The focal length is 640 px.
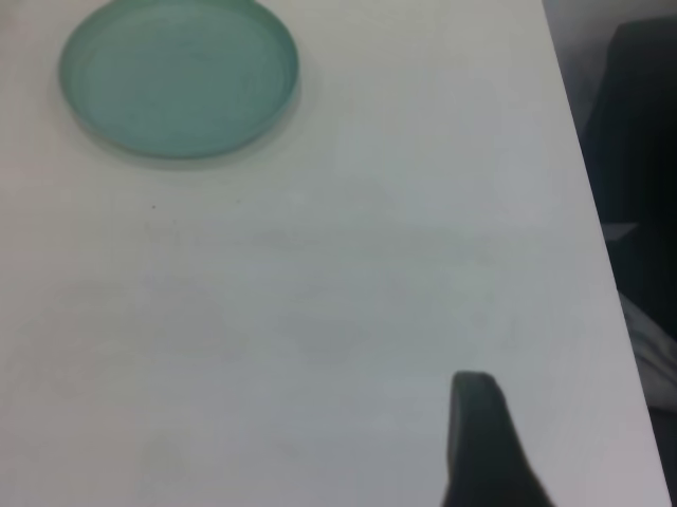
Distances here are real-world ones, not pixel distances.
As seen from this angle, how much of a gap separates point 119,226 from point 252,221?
0.333 ft

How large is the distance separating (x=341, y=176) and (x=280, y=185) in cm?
5.1

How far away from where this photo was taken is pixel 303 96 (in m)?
0.578

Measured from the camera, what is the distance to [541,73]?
61.5 cm

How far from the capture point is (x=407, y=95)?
0.588 meters

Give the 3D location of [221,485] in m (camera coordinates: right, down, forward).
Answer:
(-0.070, 0.144, 0.410)

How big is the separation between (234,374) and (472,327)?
17.6cm

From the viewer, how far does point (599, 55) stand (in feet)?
2.936

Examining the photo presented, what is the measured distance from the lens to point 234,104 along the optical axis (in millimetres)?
561

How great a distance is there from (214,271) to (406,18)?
1.103 feet

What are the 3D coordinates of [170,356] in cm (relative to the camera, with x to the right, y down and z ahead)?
(-11.3, 6.8, 44.9)

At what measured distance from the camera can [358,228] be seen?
513mm

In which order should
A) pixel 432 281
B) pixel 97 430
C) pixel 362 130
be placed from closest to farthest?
pixel 97 430 → pixel 432 281 → pixel 362 130

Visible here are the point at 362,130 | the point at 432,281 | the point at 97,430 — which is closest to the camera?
the point at 97,430

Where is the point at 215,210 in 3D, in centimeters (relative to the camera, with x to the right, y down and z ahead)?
(-9.3, -3.8, 51.1)

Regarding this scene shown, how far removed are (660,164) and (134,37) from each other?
0.623 m

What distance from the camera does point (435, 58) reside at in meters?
0.615

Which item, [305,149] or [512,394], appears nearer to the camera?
[512,394]

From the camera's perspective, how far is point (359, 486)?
0.415m

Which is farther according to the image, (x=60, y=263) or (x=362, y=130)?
(x=362, y=130)

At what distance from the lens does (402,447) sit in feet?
1.408

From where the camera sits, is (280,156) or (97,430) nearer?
(97,430)

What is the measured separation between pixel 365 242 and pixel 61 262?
228 millimetres
